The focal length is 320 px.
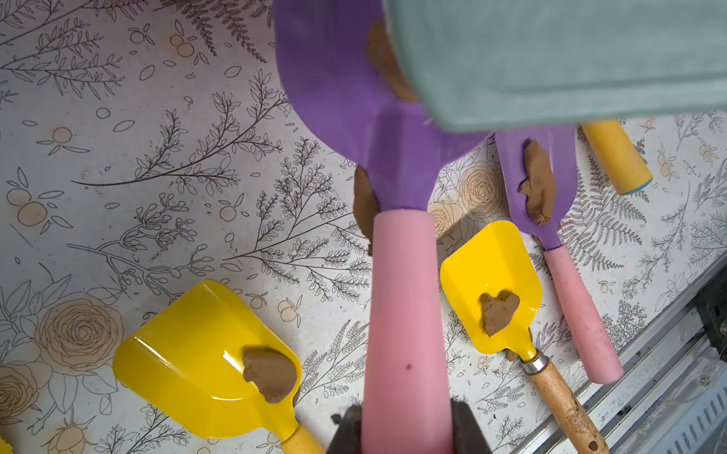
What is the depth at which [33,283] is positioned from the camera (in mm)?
194

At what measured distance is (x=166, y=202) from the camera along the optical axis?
0.673ft

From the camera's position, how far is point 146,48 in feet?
0.675

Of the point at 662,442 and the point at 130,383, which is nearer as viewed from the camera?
the point at 130,383

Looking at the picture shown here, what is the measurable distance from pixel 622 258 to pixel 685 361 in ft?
0.412

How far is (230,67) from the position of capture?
8.36 inches

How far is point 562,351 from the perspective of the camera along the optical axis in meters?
0.246

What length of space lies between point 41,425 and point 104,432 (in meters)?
0.029

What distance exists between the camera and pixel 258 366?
19.9 centimetres

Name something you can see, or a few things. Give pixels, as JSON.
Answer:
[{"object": "trowel", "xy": [337, 50]}]

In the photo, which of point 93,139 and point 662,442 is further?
point 662,442

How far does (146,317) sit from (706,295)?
0.463m

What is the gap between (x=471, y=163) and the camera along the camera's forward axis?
0.237 m

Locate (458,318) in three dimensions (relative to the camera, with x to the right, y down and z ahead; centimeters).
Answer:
(7.3, 6.6, 23.2)

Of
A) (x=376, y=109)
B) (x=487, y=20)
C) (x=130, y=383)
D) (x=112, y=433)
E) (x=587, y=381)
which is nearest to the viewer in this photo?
(x=487, y=20)

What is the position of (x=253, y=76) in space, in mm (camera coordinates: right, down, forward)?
(-67, -88, 214)

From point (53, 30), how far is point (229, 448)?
0.243 meters

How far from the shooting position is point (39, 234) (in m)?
0.195
